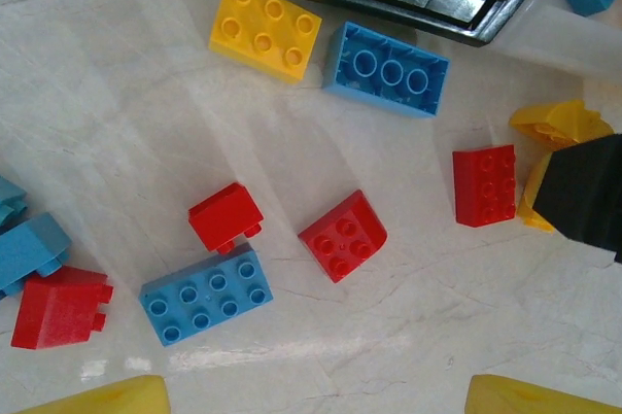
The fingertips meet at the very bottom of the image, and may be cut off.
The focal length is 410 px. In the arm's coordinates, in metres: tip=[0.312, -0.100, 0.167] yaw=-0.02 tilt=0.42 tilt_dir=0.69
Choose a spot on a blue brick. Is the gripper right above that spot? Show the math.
Blue brick: at (387, 69)
Going straight down, the gripper lands at: (237, 267)
Offset right in the image ≈ 0.086 m
Offset up in the image ≈ 0.104 m
Image right, in the arm's axes = (cos(yaw), sin(yaw)) = (cos(-0.02), sin(-0.02)) = (1.000, -0.020)
Image up, in the arm's axes = (-sin(yaw), cos(yaw)) = (0.020, 1.000)
Move = offset right × image right + offset up × image up = 0.086 × (1.000, -0.020) + 0.104 × (0.020, 1.000) = (0.088, 0.102) m
Goal = tip + move = (0.312, -0.100) + (0.088, 0.102) = (0.400, 0.002) m
Distance to move = √(0.088² + 0.102²) = 0.135 m
Lined up (within 0.02 m)? 0.135 ≥ 0.02, so no
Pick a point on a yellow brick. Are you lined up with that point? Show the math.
Yellow brick: at (267, 34)
Going straight down, the gripper lands at: (237, 267)
Offset right in the image ≈ 0.018 m
Offset up in the image ≈ 0.113 m
Image right, in the arm's axes = (cos(yaw), sin(yaw)) = (cos(-0.02), sin(-0.02)) = (1.000, -0.020)
Image up, in the arm's axes = (-sin(yaw), cos(yaw)) = (0.020, 1.000)
Move = offset right × image right + offset up × image up = 0.018 × (1.000, -0.020) + 0.113 × (0.020, 1.000) = (0.020, 0.113) m
Goal = tip + move = (0.312, -0.100) + (0.020, 0.113) = (0.332, 0.013) m
Distance to move = √(0.020² + 0.113²) = 0.115 m
Lined up (within 0.02 m)? 0.115 ≥ 0.02, so no
